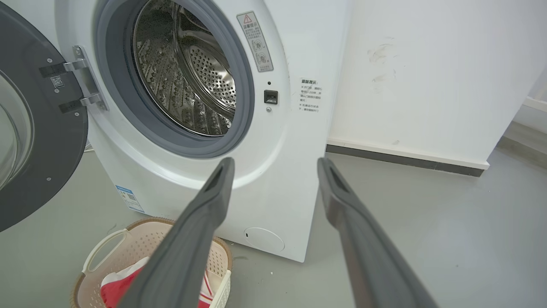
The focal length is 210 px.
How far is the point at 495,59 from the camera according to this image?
65.6 cm

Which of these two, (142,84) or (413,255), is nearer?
(142,84)

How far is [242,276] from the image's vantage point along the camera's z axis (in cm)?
57.1

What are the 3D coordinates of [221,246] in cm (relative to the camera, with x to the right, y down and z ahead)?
(-11.8, 22.1, 48.2)

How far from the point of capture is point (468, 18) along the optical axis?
2.057ft

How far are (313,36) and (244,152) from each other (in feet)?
0.826

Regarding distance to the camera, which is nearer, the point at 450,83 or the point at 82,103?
the point at 82,103

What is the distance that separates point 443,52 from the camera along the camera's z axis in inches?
27.49

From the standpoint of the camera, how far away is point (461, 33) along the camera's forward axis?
25.74 inches

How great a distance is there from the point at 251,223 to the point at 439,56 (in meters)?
0.839

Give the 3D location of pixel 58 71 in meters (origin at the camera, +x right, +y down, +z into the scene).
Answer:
(-0.421, -0.156, 0.392)

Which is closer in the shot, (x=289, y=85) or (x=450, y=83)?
(x=289, y=85)

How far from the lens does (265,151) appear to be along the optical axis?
1.350 feet

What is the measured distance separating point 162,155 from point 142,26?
296 mm

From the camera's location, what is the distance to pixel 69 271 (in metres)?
0.566

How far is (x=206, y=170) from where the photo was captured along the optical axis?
501 millimetres

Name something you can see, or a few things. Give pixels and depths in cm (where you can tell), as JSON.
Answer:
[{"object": "washing machine", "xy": [307, 43], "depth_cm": 26.8}, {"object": "clothes", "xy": [115, 286], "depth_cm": 38.7}, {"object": "basket", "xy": [107, 243]}]

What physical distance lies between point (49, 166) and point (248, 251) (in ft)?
1.736
